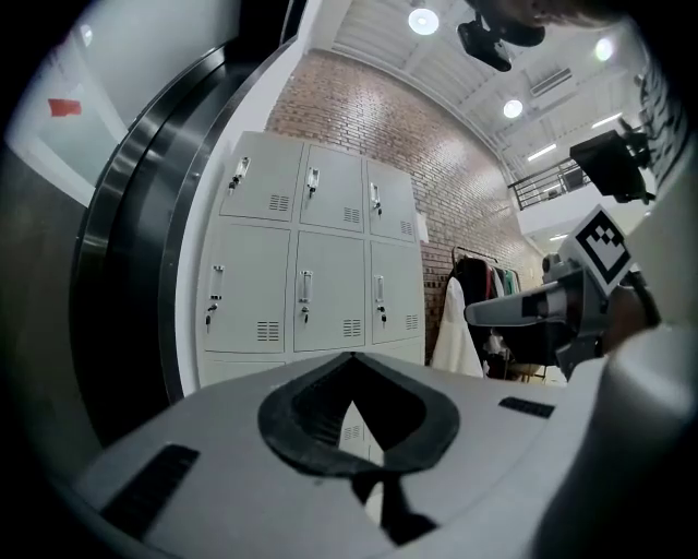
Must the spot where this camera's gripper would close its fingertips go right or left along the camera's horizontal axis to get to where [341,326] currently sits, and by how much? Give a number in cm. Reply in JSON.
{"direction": "left", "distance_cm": 3.7}

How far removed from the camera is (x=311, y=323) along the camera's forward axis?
0.534m

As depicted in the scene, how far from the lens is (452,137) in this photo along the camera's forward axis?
226.1cm

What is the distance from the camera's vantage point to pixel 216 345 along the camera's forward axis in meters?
0.406

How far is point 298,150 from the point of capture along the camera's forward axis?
59.9cm

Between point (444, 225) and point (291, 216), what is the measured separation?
5.261ft

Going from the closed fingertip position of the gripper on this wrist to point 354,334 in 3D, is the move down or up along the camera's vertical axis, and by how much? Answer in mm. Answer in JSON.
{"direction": "down", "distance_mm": 161}

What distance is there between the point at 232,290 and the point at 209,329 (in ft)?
0.467

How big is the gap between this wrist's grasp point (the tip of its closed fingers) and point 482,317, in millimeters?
134

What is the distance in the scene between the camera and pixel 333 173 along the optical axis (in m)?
0.649

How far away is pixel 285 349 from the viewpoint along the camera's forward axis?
0.488m

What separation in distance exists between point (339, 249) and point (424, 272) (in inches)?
39.01

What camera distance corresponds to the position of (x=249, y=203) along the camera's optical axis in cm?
50.1

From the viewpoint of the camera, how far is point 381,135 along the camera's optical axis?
1415mm

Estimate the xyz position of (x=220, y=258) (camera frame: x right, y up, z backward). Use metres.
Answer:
(-0.415, 0.059, -0.447)

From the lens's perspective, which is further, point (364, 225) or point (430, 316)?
point (430, 316)

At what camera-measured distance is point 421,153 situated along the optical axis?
1651 millimetres

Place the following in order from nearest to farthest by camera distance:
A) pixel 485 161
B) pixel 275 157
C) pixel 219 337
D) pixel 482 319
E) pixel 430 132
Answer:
pixel 482 319
pixel 219 337
pixel 275 157
pixel 430 132
pixel 485 161

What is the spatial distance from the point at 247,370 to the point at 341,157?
3.085 feet

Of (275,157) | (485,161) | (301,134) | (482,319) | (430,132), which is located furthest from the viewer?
(485,161)

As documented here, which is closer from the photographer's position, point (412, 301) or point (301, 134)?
point (412, 301)

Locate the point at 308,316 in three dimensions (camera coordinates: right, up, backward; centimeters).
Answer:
(-14.1, -13.2, -53.4)

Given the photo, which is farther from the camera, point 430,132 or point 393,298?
point 430,132

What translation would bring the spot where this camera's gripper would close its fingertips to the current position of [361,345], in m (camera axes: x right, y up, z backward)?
(0.035, -0.206, -0.481)

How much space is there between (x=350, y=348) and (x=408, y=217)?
666 mm

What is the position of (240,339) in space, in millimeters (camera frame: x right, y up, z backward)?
(-341, -195, -439)

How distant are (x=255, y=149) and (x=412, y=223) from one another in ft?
2.626
